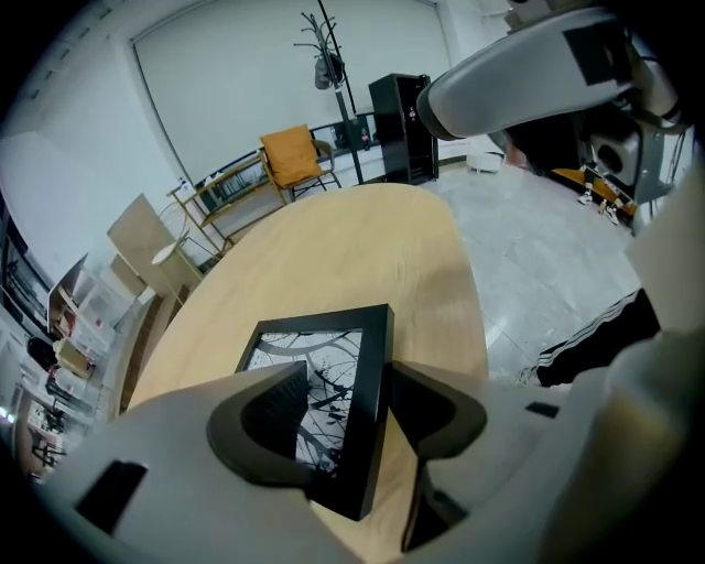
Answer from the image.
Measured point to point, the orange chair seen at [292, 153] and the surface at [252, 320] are 1412 millimeters apart.
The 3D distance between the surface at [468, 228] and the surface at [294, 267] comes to 1251 millimeters.
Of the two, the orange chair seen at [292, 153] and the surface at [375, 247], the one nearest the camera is the surface at [375, 247].
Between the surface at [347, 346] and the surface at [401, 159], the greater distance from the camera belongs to the surface at [401, 159].
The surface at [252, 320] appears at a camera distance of 198 millimeters.
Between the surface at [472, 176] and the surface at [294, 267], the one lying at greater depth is the surface at [472, 176].
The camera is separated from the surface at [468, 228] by 1018 millimeters.
